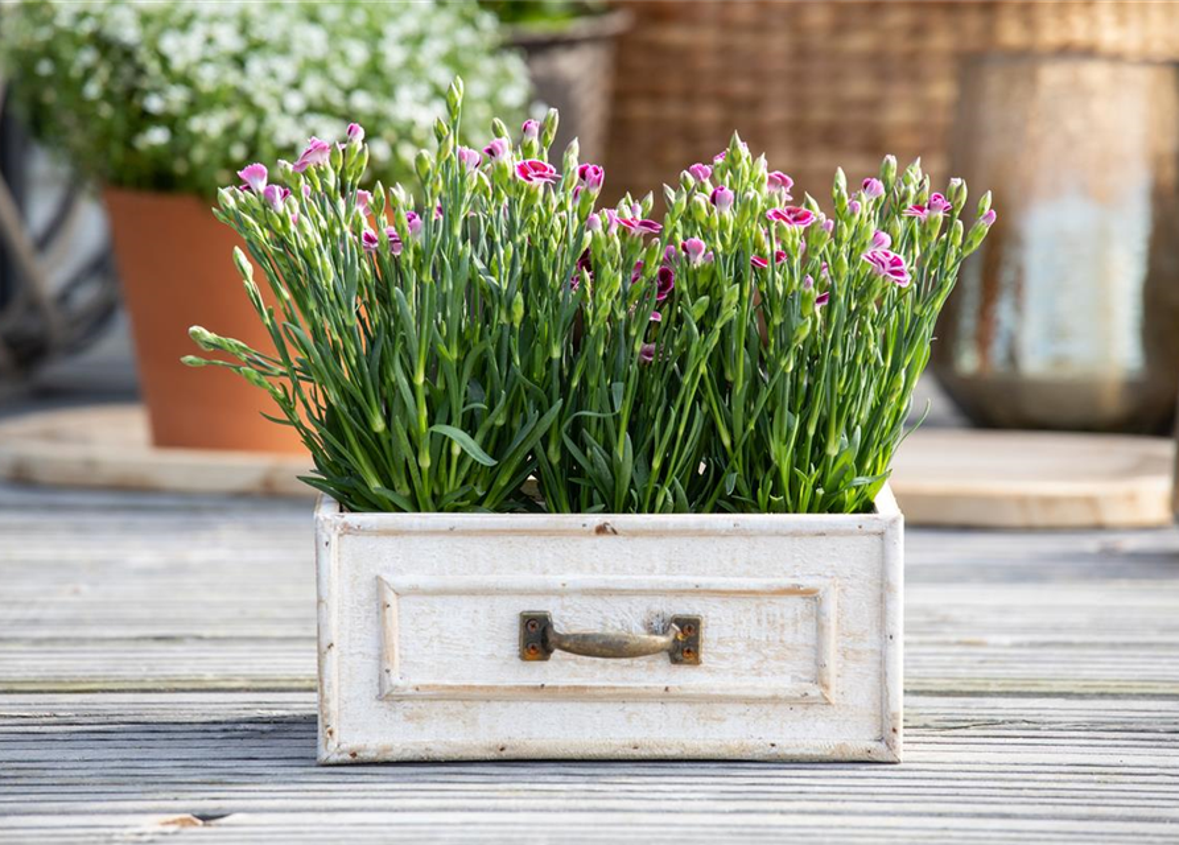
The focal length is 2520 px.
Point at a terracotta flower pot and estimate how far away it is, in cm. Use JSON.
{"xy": [185, 299], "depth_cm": 157.3}
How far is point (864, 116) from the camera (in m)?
2.15
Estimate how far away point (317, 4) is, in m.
1.61
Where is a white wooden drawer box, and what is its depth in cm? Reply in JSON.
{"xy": [622, 580], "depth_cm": 97.3}
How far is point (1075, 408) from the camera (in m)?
1.83
